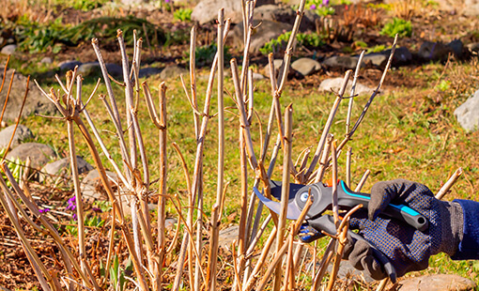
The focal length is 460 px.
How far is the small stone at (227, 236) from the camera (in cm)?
319.1
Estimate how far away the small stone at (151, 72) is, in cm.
769.5
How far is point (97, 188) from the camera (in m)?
3.801
